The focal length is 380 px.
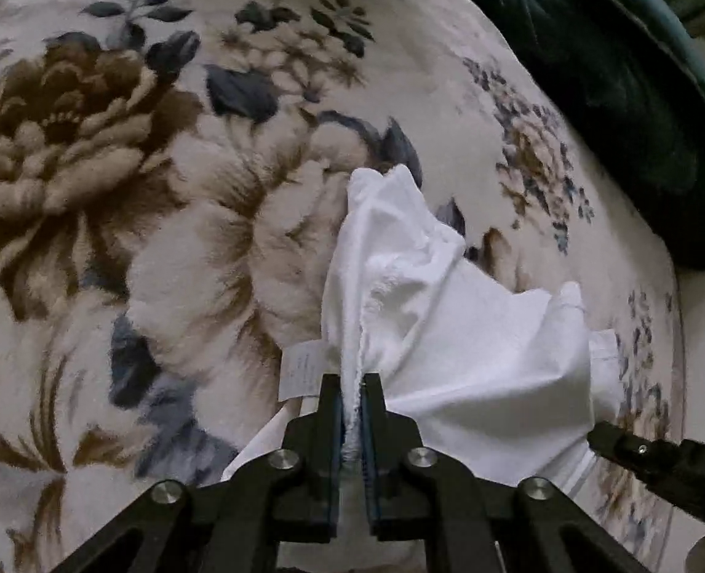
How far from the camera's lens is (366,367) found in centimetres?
13.2

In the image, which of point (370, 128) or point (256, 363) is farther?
point (370, 128)

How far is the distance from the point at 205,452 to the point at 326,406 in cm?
8.0

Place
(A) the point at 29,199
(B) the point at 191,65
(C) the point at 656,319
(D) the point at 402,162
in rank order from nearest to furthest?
(A) the point at 29,199
(B) the point at 191,65
(D) the point at 402,162
(C) the point at 656,319

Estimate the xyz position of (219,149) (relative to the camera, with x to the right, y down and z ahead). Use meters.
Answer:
(-0.071, -0.074, 0.182)

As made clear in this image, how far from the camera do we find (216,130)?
18.3 centimetres

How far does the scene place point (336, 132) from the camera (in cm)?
22.9

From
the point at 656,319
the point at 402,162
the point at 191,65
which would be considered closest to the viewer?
the point at 191,65

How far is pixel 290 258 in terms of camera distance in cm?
19.0

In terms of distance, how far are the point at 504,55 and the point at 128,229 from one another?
0.479 meters

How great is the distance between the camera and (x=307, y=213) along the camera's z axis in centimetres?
20.3

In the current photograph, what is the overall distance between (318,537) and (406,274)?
0.358 feet

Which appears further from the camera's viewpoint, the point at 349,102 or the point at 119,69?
the point at 349,102

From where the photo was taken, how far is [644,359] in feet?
1.385

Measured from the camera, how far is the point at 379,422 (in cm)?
9.7

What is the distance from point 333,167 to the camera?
0.724 feet

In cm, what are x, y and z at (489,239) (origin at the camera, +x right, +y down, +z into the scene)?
(11.2, -3.8, 28.9)

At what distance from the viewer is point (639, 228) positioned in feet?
1.681

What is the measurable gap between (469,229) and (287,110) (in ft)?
0.526

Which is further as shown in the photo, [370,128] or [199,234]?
[370,128]

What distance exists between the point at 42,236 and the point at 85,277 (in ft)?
0.099

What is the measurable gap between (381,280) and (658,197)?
2.123 feet

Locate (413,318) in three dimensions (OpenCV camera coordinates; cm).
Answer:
(2.4, 1.3, 14.7)
